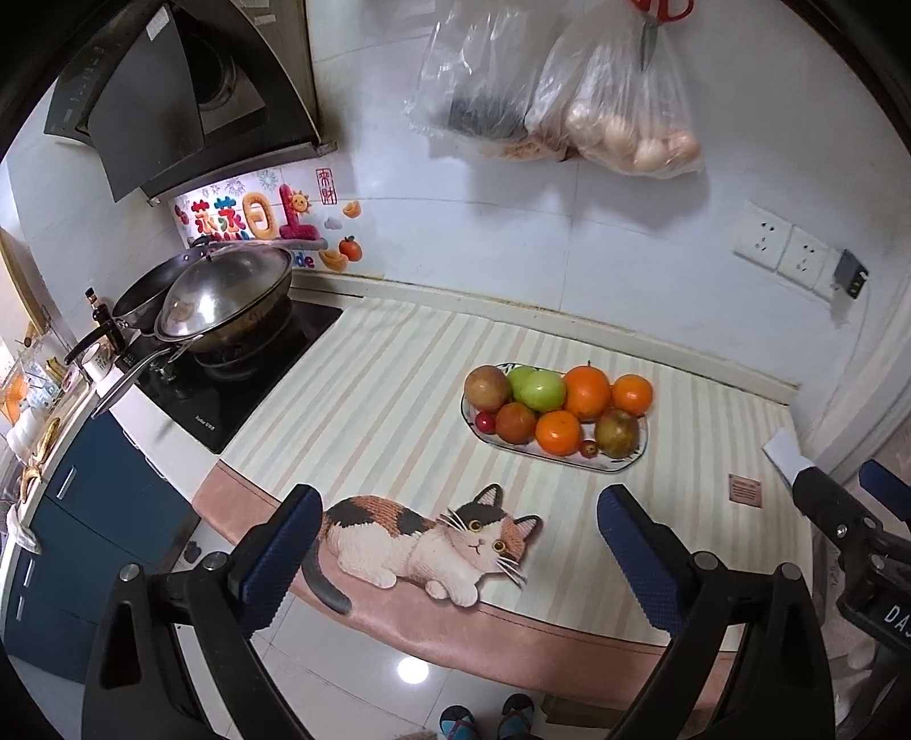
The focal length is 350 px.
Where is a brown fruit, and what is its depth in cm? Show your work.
Position in the image: (488, 389)
Edge pixels: (471, 372), (502, 404)
Size in pixels = √((502 − 471)² + (404 − 372)²) = 45 px
Actual size ≈ 6.0 cm
Distance from the camera = focal length × actual size ÷ size in pixels = 350 × 6.0 ÷ 45 = 46.7 cm
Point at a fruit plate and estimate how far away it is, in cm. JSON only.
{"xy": [602, 463], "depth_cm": 43.2}
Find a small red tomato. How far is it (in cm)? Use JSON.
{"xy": [485, 422], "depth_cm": 46.1}
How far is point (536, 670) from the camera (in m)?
0.274
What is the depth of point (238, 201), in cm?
66.7
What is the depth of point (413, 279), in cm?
68.1
